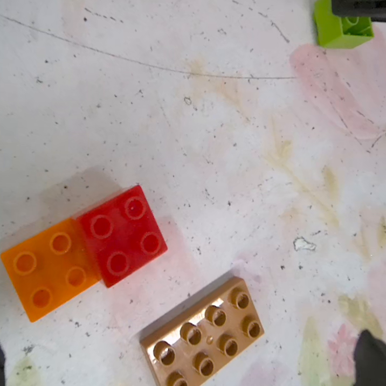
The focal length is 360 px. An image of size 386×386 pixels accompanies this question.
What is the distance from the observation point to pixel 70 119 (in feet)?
0.592

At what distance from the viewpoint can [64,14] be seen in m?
0.181

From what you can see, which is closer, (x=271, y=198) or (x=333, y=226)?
(x=271, y=198)

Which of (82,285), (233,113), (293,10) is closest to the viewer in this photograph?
(82,285)

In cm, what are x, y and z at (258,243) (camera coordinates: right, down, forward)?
(3.9, 2.8, 22.7)

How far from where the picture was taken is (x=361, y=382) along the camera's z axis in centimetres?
10.1

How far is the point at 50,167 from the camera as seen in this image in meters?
0.176

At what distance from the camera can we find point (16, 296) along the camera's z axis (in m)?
0.168

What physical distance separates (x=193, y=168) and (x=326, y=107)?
4.54 inches

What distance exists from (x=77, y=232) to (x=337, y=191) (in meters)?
0.178

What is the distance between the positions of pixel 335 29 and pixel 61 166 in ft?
0.658

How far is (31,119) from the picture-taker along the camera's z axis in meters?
0.173

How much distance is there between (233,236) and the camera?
220mm

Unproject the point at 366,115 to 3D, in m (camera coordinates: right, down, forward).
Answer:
(0.131, -0.056, 0.276)

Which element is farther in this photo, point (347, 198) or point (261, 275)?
point (347, 198)

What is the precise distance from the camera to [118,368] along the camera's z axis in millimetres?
187

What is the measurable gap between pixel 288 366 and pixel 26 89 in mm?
210

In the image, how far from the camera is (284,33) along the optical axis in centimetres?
24.5

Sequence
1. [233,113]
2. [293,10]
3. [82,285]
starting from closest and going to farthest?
[82,285], [233,113], [293,10]

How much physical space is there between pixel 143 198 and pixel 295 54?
15.8 cm

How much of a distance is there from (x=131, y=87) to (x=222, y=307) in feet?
0.404

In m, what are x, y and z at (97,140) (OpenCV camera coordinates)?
(-0.050, -0.026, 0.186)

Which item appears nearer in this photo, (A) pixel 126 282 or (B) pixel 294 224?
(A) pixel 126 282
